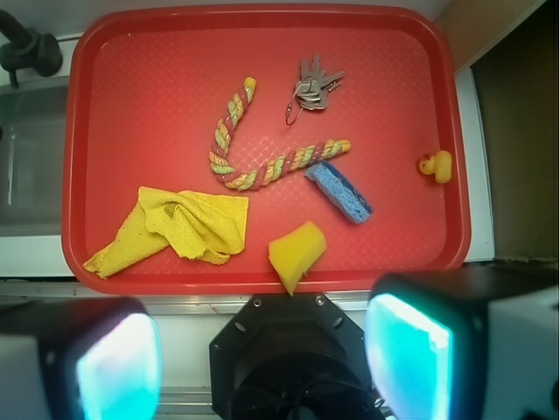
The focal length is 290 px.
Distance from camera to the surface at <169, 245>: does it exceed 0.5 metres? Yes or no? No
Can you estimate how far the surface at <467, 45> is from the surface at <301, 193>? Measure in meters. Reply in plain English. It's about 0.23 metres.
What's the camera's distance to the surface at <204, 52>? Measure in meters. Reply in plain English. That's 0.31 metres.
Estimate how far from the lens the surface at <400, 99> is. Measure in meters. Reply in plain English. Looks like 0.31 metres.
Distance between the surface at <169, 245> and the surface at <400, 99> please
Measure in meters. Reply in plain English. They're about 0.29 metres apart.
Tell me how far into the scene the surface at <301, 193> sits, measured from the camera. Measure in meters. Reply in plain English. Roughly 0.30 metres.
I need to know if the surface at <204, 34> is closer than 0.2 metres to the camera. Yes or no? No
